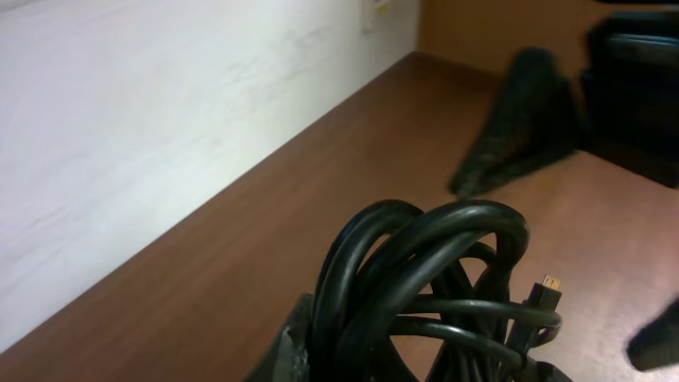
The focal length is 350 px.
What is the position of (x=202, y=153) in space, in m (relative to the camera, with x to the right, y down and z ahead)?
(-0.234, -0.065, 0.583)

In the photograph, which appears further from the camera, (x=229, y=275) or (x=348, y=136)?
(x=348, y=136)

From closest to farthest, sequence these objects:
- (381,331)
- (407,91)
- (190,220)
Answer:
(381,331) → (190,220) → (407,91)

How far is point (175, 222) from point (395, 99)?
54.8 cm

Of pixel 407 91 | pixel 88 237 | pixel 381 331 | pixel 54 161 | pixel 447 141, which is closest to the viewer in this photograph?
pixel 381 331

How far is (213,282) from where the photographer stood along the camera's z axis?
0.52m

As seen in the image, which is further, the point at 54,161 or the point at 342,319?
the point at 54,161

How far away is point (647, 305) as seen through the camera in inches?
17.97

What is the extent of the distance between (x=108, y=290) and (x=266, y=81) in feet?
1.41

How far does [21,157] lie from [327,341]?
493mm

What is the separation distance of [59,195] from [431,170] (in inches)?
22.77

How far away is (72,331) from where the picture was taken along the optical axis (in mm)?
486

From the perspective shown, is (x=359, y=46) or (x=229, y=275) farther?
(x=359, y=46)

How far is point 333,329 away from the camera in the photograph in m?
0.08

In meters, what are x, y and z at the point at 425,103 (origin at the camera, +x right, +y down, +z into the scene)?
(0.199, -0.205, 0.801)

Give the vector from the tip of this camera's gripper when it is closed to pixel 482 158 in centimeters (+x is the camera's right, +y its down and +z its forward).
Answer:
(7.3, -5.0, 7.8)

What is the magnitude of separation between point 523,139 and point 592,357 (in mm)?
397

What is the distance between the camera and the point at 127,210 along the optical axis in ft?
1.72

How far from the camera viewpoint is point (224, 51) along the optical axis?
1.750ft

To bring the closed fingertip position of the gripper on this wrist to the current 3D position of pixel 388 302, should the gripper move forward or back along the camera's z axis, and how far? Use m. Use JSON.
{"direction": "back", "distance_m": 0.018}

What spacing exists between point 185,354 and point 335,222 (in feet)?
0.95

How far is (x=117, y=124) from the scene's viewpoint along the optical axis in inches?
18.09

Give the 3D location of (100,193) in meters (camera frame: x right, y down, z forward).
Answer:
(-0.339, 0.003, 0.482)

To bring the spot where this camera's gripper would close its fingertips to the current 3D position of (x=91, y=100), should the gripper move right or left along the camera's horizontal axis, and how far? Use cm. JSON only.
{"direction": "left", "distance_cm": 30.7}

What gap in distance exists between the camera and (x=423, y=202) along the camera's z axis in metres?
0.60

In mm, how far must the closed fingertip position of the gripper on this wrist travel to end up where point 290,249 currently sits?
469

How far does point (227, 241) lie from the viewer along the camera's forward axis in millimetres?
573
